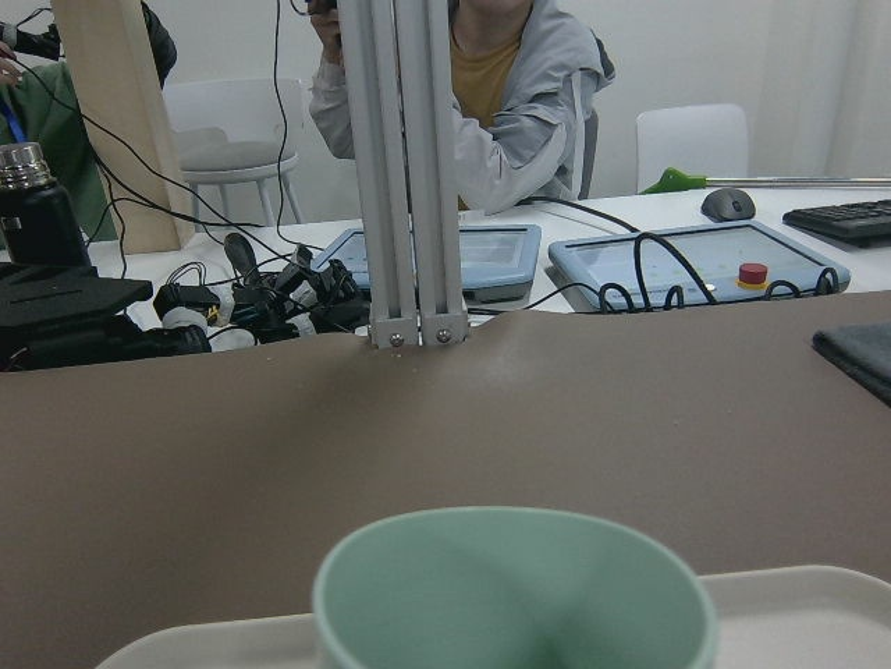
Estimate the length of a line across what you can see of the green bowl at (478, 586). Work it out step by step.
Real size: about 9.4 cm
Edge pixels: (313, 588), (703, 588)
Size in the image = 703 - 313 = 390 px
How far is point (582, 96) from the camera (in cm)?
118.4
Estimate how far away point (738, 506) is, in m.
0.304
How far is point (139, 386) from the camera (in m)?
0.440
